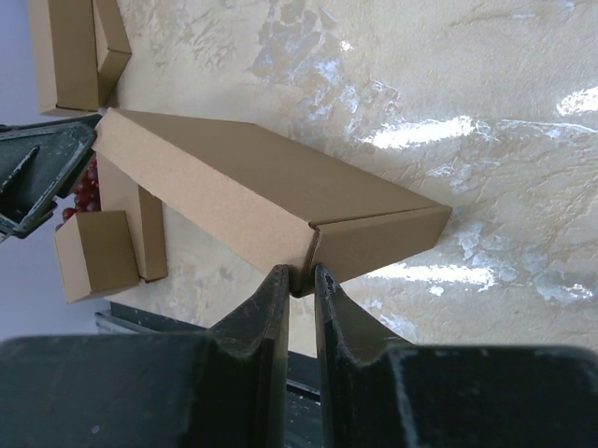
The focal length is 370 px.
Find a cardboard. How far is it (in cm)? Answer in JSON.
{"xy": [63, 36], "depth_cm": 46.2}
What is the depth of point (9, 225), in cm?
23.7
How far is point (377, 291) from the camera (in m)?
0.28
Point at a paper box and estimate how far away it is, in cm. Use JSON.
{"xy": [113, 49], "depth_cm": 47.4}
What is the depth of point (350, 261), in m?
0.16
